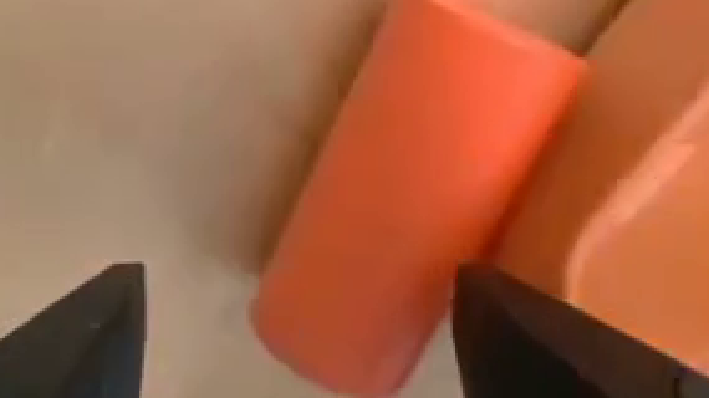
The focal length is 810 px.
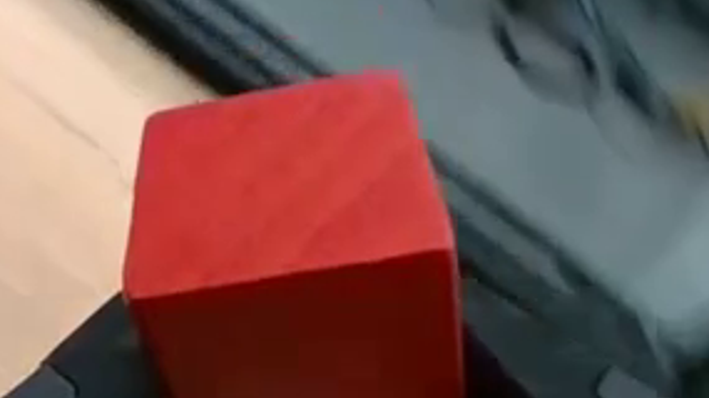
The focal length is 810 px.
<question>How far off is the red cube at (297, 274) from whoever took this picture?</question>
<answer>~0.073 metres</answer>
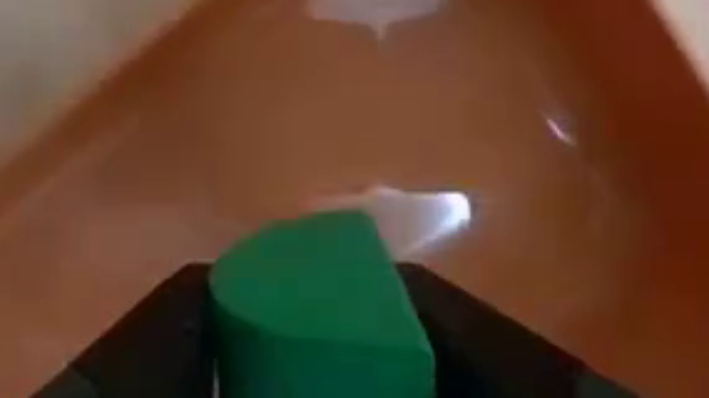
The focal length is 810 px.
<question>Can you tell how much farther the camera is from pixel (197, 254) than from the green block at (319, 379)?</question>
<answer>~0.067 metres</answer>
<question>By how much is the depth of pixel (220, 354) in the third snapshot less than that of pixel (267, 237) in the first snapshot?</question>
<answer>0.053 metres</answer>
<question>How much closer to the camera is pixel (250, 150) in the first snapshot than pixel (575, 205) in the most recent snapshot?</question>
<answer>0.022 metres</answer>
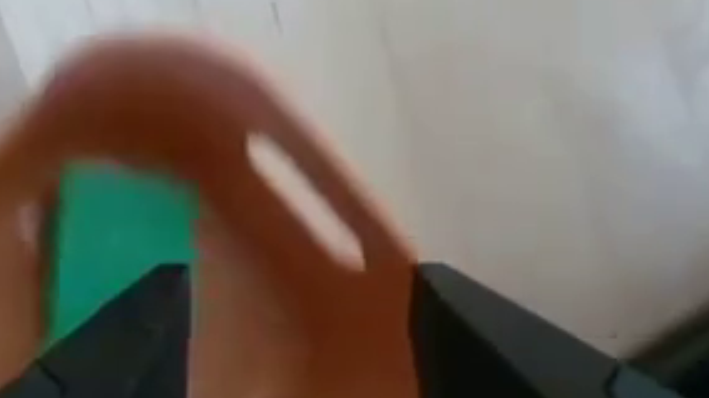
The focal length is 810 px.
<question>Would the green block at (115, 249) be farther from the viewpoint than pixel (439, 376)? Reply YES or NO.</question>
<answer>YES</answer>
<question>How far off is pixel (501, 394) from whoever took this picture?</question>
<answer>~0.081 metres</answer>
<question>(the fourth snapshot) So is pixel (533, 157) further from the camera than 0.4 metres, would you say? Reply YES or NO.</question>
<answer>NO</answer>
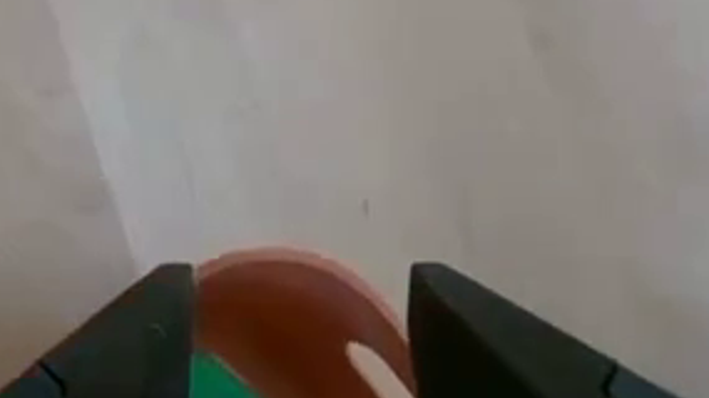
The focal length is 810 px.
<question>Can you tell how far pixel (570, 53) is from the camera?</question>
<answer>~0.262 metres</answer>
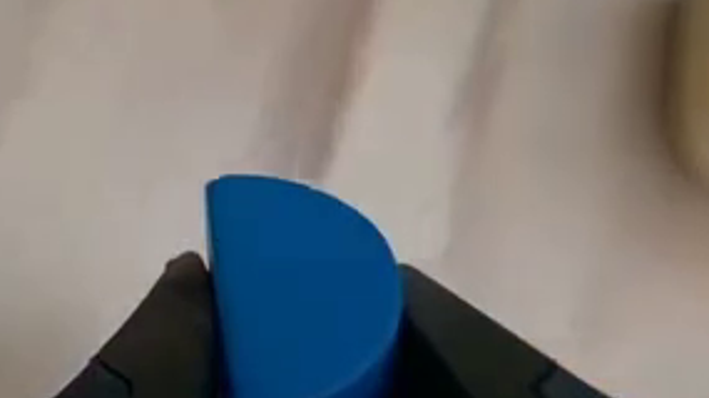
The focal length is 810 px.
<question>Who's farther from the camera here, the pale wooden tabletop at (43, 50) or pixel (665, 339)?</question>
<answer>Pixel (665, 339)</answer>
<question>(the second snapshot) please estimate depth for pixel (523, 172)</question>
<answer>~1.904 metres</answer>
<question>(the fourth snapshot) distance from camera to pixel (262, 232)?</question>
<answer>~0.195 metres</answer>
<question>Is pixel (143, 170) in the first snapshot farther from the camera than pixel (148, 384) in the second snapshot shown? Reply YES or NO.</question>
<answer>YES</answer>
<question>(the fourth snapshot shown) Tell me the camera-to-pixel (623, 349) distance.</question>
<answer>~0.256 metres</answer>
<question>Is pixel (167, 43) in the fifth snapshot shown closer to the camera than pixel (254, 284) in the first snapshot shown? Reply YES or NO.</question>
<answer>NO</answer>
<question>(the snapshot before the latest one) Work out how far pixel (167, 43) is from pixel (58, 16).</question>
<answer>~0.029 metres</answer>
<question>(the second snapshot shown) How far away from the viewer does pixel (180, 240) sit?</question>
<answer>~0.077 metres</answer>
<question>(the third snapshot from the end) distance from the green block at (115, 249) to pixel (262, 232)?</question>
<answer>~0.036 metres</answer>
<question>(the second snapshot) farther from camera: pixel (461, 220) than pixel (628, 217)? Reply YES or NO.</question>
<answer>NO</answer>
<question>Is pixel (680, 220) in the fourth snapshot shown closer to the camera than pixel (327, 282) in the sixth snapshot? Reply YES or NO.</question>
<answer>NO</answer>
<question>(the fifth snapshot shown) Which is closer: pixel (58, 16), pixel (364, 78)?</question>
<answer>Pixel (58, 16)</answer>
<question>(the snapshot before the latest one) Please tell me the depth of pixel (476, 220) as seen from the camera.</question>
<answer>~0.238 metres</answer>
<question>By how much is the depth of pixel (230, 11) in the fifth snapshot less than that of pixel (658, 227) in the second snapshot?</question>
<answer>1.792 metres</answer>
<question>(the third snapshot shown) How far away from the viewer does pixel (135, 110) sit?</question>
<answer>~0.135 metres</answer>
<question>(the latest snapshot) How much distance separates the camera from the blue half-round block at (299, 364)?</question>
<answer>~0.083 metres</answer>
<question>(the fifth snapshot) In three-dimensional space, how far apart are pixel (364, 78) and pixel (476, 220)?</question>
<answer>~0.051 metres</answer>
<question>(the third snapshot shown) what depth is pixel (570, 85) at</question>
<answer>~0.146 metres</answer>
